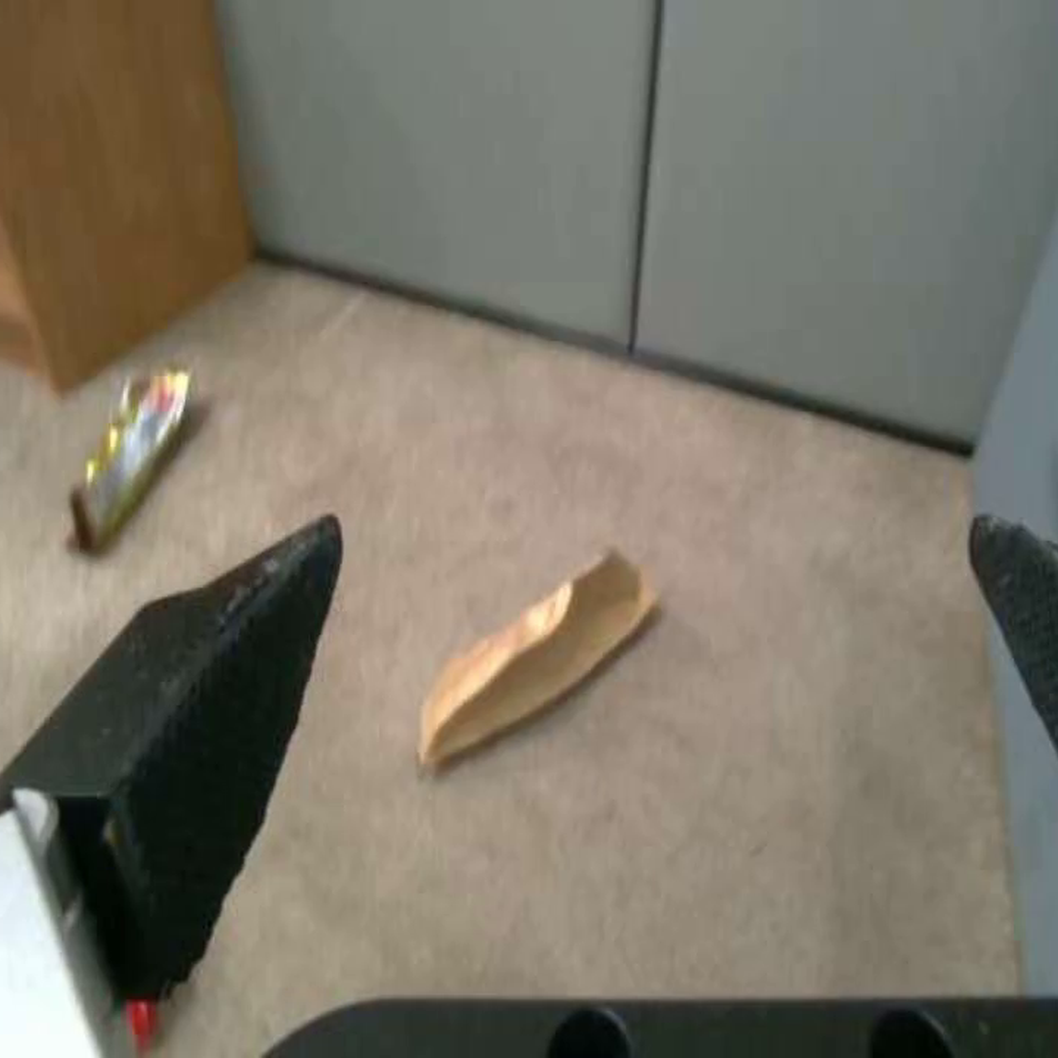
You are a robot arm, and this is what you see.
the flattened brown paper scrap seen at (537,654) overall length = 9 inches.
